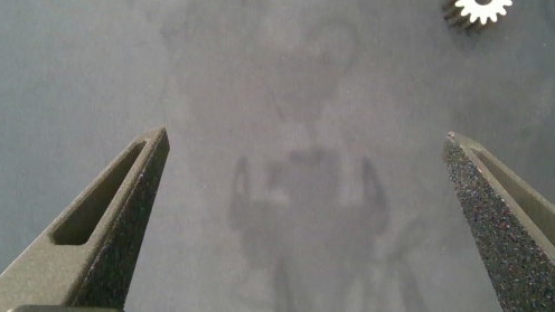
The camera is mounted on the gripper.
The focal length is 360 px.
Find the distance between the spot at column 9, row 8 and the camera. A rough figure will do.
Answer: 31 cm.
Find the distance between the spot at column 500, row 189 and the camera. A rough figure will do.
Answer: 9 cm.
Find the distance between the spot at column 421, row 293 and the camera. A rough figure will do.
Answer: 31 cm.
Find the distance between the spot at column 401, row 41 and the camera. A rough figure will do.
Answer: 30 cm.
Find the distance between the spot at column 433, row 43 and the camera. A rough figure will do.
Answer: 30 cm.
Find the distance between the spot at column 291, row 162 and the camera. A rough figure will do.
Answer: 31 cm.
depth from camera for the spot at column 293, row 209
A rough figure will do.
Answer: 31 cm.
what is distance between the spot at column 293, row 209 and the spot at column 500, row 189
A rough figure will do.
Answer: 22 cm.
